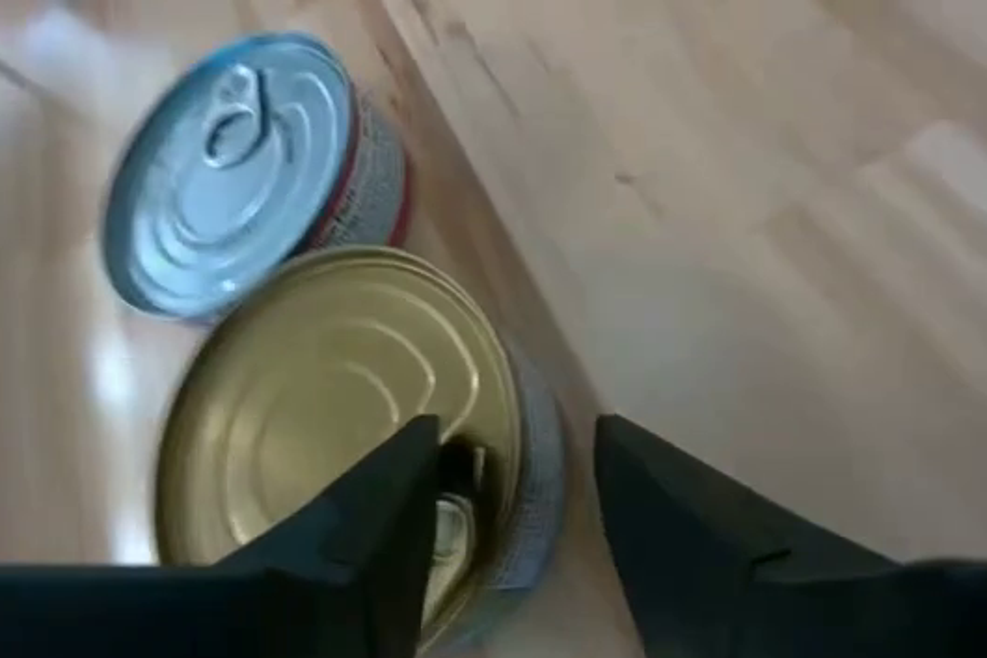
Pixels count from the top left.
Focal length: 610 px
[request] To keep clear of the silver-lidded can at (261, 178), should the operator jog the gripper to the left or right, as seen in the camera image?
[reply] right
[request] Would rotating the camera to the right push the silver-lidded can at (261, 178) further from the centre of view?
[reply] yes
